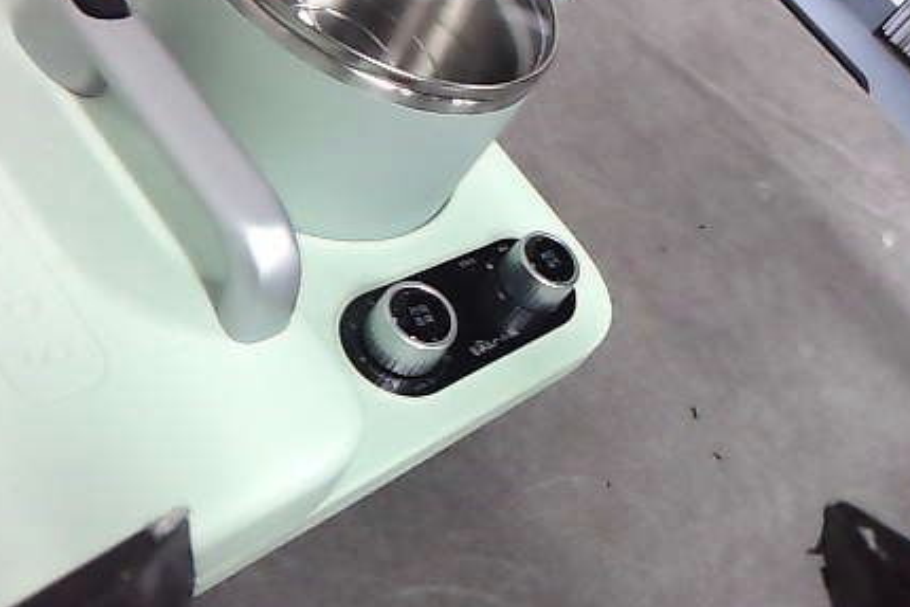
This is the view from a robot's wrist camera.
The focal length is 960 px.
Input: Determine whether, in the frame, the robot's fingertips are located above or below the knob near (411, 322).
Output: below
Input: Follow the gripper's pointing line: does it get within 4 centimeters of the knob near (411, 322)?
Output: no
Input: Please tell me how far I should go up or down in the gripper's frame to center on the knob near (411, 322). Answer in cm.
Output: down by 6.4 centimeters
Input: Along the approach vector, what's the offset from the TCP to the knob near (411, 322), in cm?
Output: 24.1 centimeters
